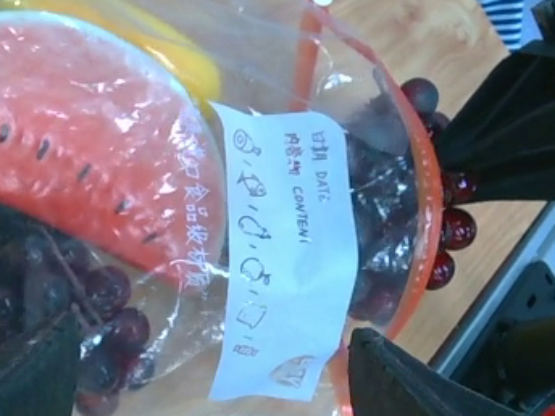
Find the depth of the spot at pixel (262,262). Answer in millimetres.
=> ~252 mm
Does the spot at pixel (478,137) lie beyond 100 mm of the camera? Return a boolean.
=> True
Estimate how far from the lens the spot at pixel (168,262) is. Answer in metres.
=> ~0.248 m
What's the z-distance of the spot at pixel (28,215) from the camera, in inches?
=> ~9.4 in
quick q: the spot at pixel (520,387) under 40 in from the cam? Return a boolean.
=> True
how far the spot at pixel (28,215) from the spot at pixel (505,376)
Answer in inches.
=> ~14.1 in
